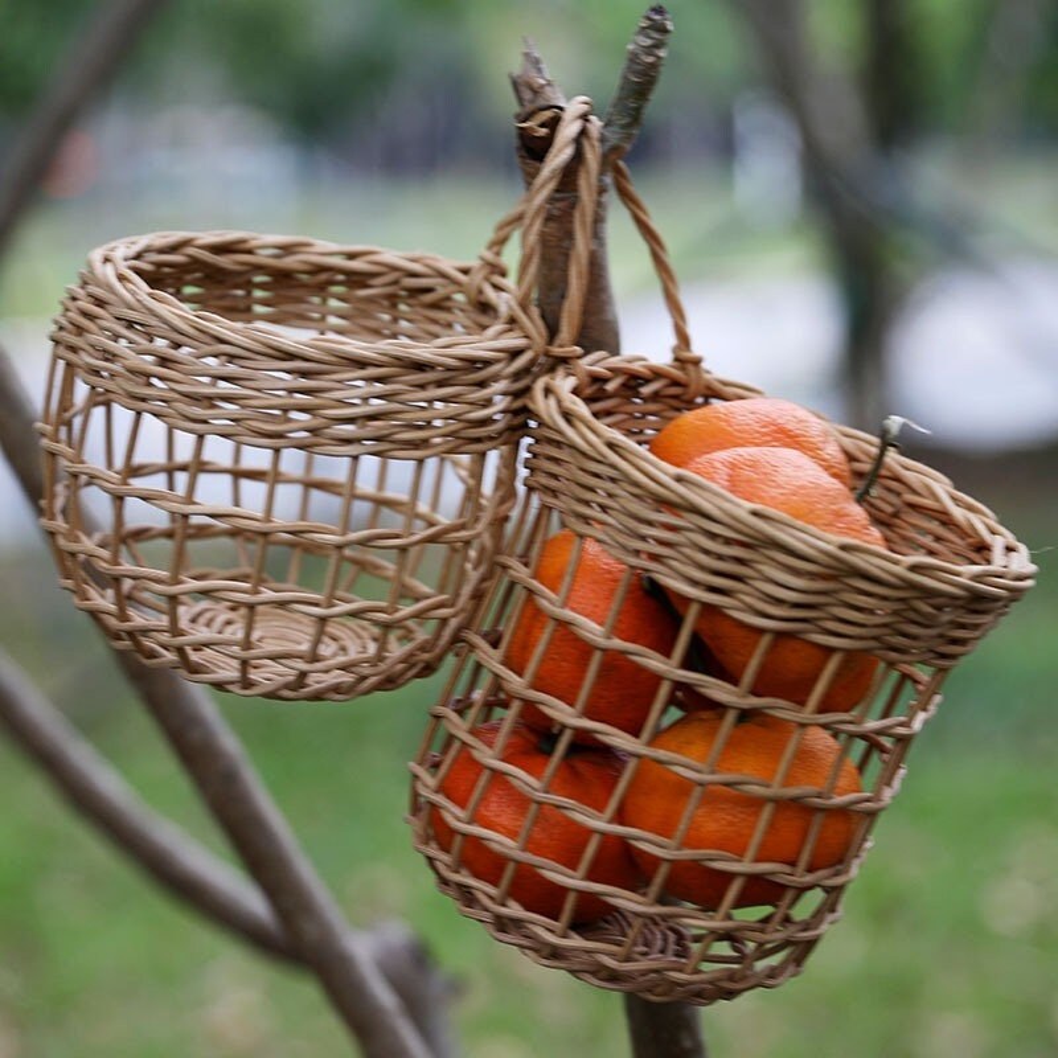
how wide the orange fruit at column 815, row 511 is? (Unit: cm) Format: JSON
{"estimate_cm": 7.1}
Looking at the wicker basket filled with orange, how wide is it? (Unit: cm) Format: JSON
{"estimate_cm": 17.6}
